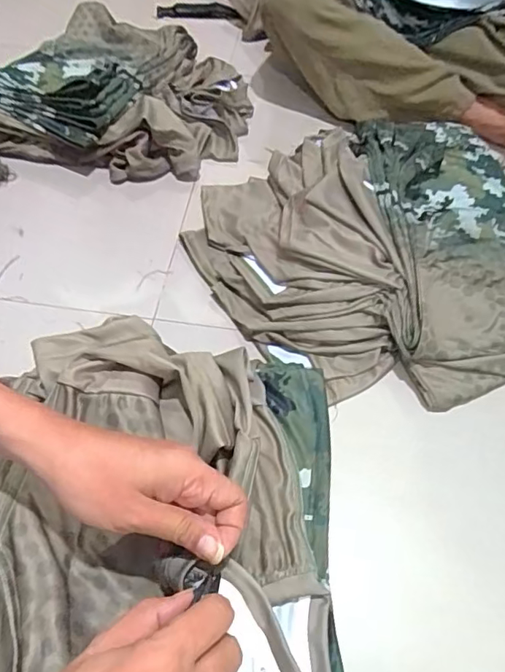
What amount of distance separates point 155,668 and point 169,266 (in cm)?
60.7

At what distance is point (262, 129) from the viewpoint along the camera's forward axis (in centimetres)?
97.9

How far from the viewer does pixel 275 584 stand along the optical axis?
411mm

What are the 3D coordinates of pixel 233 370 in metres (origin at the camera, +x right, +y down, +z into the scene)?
(-0.016, 0.035, 0.458)

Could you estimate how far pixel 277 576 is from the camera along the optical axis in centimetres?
41.4

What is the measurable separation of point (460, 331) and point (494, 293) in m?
0.09

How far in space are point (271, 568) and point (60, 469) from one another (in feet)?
0.67

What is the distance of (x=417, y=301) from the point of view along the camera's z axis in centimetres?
64.3

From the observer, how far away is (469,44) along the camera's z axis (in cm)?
93.3

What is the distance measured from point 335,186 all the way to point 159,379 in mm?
431

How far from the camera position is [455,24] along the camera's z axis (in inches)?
37.94

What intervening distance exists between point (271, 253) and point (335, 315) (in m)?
0.13

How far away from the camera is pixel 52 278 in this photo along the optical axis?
2.496 ft

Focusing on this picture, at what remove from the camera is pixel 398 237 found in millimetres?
694

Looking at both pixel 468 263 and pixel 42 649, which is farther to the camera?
pixel 468 263

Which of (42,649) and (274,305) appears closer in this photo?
(42,649)

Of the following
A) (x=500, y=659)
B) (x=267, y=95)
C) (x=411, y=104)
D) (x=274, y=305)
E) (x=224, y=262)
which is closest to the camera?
(x=500, y=659)

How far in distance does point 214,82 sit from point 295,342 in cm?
55.7

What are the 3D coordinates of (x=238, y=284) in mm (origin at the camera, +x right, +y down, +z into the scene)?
(-18, -62, 725)

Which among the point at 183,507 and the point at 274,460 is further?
the point at 274,460

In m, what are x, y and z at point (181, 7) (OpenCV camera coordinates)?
(-0.137, -0.636, 1.150)

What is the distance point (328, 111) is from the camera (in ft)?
3.19

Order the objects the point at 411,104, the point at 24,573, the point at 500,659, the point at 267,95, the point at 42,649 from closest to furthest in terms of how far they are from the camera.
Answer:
the point at 42,649 → the point at 24,573 → the point at 500,659 → the point at 411,104 → the point at 267,95
